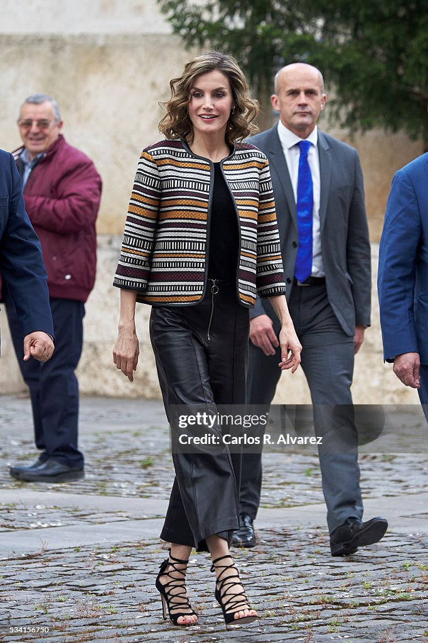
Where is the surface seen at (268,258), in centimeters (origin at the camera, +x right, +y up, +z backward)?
(20, 24, -979)

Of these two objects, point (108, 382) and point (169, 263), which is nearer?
point (169, 263)

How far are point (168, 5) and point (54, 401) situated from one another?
1068cm

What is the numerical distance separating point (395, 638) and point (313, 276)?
4134 mm

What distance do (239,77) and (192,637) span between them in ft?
7.41

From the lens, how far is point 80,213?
54.0 feet

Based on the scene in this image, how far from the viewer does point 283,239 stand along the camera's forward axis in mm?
12289

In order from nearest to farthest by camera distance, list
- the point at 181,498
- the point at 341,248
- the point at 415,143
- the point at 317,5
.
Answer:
the point at 181,498, the point at 341,248, the point at 317,5, the point at 415,143

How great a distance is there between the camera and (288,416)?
11797mm

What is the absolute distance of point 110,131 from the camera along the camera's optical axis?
105 ft

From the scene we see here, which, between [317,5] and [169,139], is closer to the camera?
[169,139]

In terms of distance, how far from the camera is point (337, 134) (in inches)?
1168

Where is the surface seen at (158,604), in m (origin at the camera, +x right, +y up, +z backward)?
(-0.20, -1.03, -9.49)

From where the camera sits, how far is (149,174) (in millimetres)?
9211

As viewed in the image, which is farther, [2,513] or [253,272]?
[2,513]

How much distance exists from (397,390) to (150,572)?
43.8ft

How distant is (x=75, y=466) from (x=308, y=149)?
4519 millimetres

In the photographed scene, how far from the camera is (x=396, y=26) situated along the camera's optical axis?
23312 millimetres

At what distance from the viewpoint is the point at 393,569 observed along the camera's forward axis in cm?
1079

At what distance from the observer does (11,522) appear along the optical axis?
12969 millimetres

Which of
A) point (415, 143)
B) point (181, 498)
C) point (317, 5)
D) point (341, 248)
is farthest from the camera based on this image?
point (415, 143)

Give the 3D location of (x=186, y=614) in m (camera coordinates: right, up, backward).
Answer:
(-0.09, -1.00, -8.92)

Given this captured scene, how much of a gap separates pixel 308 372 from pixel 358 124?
1424 cm
